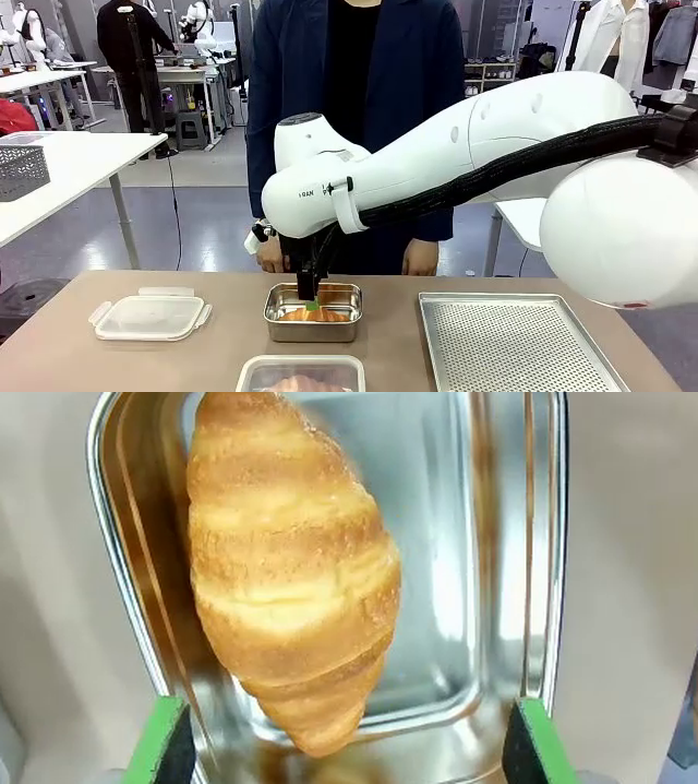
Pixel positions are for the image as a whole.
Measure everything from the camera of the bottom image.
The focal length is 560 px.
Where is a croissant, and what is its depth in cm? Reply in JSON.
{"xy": [288, 580], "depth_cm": 15.8}
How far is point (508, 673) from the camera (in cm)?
20.8
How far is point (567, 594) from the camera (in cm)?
23.2
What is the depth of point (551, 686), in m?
0.184
